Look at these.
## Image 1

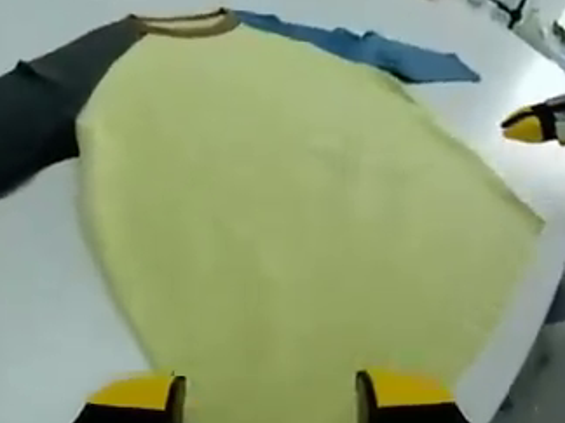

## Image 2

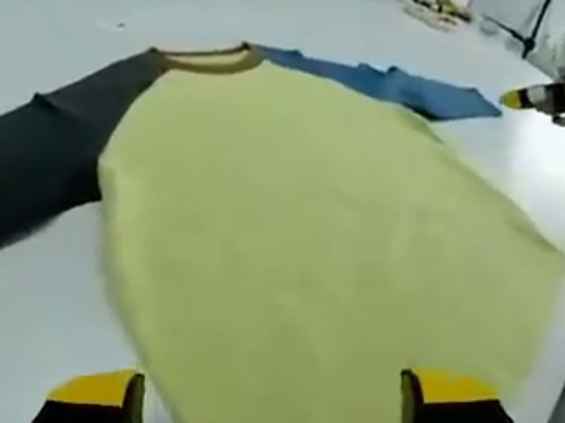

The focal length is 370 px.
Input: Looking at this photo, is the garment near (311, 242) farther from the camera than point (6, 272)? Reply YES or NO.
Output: YES
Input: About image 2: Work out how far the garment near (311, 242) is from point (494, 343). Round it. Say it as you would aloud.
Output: fourteen centimetres
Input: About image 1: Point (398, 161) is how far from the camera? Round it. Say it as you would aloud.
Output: thirty centimetres
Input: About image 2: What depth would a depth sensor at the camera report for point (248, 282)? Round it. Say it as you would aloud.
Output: twenty centimetres
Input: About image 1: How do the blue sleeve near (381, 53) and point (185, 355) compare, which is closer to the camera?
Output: point (185, 355)
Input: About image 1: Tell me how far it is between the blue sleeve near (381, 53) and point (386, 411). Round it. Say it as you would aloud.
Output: forty-nine centimetres
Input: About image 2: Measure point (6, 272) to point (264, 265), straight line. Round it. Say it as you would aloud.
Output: fourteen centimetres
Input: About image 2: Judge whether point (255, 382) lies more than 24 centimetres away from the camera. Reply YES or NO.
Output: NO
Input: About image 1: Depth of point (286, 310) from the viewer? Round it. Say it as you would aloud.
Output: nineteen centimetres
